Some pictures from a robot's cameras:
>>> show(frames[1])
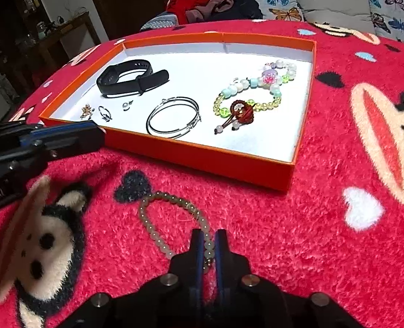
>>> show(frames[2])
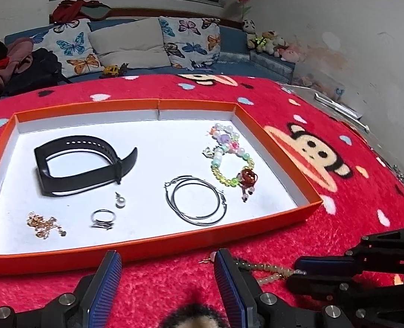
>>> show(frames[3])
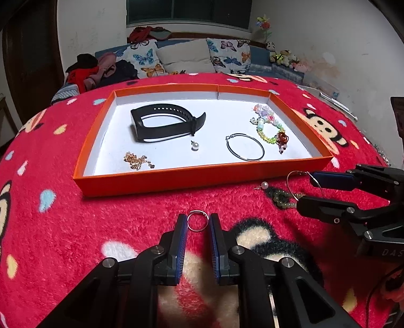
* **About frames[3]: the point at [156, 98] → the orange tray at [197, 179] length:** 189 mm
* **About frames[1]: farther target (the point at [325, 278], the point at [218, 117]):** the point at [218, 117]
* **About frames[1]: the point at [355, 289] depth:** 86 mm
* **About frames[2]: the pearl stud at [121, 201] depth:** 176 mm
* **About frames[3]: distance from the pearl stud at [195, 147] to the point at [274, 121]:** 154 mm
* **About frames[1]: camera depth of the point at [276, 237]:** 119 mm
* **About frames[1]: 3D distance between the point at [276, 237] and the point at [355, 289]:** 58 mm
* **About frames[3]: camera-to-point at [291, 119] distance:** 250 mm
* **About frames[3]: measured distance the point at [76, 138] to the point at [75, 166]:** 63 mm
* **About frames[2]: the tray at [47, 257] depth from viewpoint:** 103 mm
